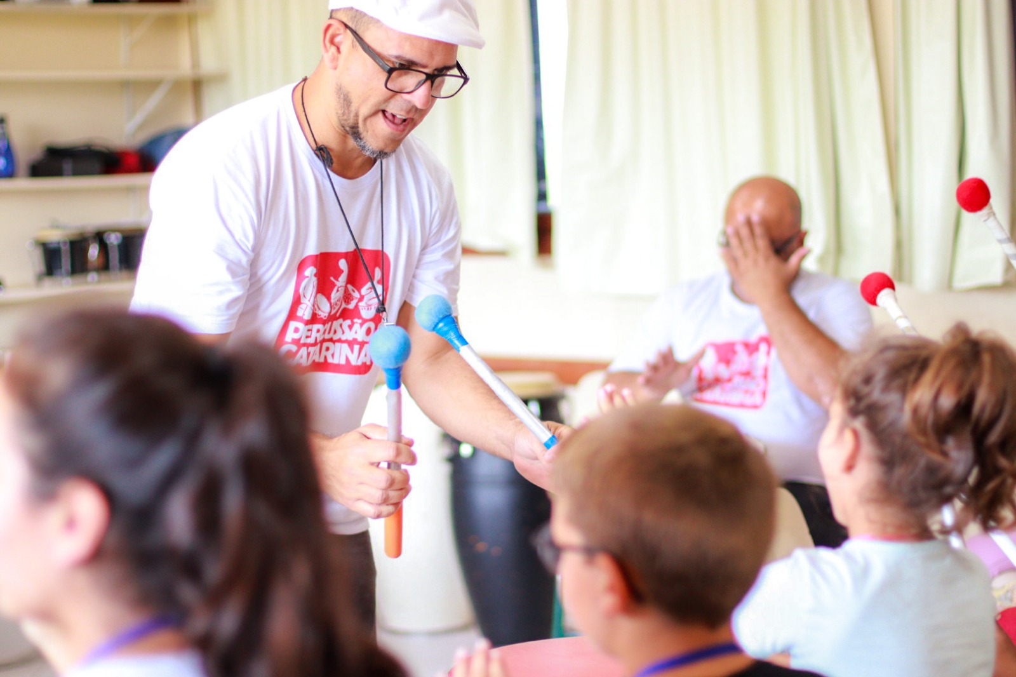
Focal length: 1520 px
### I want to know how far the black bag on shelf at (74, 160) is from the camera. Give it in m. Format: JSON
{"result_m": 3.79}

### Compute the depth of the black eyeglasses at (414, 75) in camera coordinates. Give it in m. Format: JSON
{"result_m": 2.02}

### Tell me the distance between the purple lanyard ribbon at (688, 658) and the surface at (142, 492). Give it in m. Format: JSON
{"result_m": 0.54}

### Is the red-tipped drumstick at (887, 301) or is the blue lanyard ribbon at (127, 638) the farther one from the camera? Format: JSON
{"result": "red-tipped drumstick"}

### In terms of depth, which comes first from the camera: the purple lanyard ribbon at (688, 658) or the surface at (434, 505)? Format: JSON
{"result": "purple lanyard ribbon at (688, 658)"}

